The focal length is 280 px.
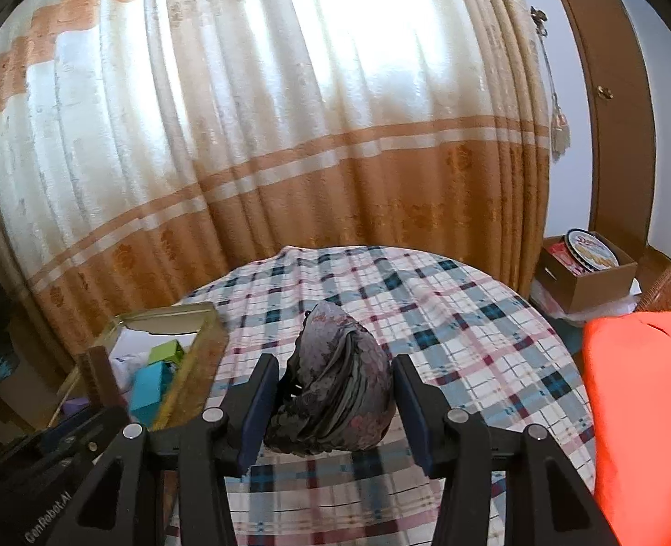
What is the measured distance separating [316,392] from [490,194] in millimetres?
717

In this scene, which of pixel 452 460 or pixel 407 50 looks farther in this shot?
pixel 407 50

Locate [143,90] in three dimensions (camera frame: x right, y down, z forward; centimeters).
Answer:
(-44.7, -43.7, 44.6)

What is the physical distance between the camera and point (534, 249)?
0.707 meters

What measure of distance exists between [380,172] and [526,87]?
0.481 meters

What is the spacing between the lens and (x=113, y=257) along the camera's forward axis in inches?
23.56

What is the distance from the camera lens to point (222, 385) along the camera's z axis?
10.40 inches

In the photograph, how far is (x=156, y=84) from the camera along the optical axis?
17.10 inches

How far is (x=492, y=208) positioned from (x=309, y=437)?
0.732 m

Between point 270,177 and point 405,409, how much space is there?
56.6 cm

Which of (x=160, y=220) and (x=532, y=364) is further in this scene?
(x=160, y=220)

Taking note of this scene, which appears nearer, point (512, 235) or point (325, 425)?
point (325, 425)

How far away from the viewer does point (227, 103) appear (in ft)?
1.608

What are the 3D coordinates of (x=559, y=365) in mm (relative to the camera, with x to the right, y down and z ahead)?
(193, 76, 176)

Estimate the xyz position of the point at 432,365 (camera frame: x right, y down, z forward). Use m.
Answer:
(0.087, 0.081, 0.232)

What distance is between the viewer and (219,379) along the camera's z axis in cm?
27.3

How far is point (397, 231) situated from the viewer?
710mm

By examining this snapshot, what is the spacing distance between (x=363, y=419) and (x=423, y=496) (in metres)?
0.106

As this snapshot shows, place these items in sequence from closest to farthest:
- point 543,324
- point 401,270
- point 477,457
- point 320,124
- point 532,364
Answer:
point 477,457 < point 532,364 < point 543,324 < point 401,270 < point 320,124

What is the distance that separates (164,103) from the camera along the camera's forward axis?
0.459 m

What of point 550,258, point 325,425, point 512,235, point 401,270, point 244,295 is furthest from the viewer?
point 550,258

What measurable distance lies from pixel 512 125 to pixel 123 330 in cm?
92.1

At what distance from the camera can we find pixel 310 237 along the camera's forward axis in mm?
641
